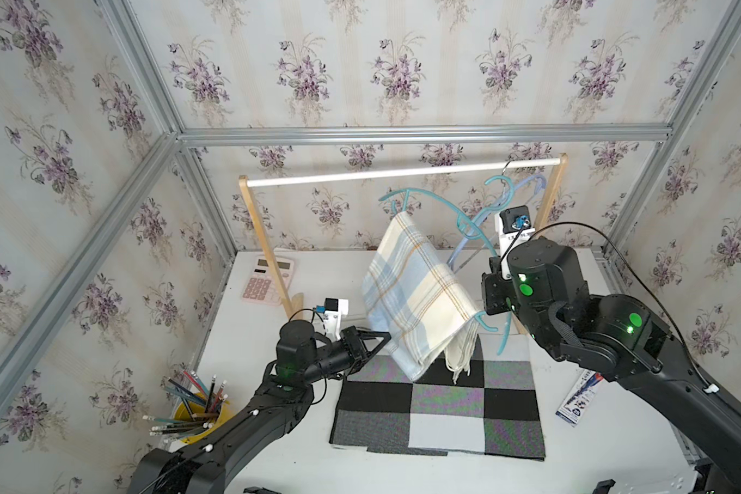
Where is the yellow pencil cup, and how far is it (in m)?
(187, 406), 0.802 m
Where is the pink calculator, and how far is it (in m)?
(260, 286), 1.117 m
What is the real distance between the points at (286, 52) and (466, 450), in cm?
92.9
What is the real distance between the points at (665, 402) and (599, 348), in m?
0.093
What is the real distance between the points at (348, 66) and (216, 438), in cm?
78.1
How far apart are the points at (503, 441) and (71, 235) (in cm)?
91.6
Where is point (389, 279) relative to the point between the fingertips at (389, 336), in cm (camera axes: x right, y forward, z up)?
0.2, -1.5, 11.6
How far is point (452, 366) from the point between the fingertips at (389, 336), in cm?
13.9
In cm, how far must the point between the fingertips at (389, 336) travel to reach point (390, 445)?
24.2
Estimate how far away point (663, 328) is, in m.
0.416
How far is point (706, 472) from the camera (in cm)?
50.0
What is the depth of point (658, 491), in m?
0.551
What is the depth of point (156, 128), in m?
0.912
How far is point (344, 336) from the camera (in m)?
0.723
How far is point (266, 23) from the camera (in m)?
0.820
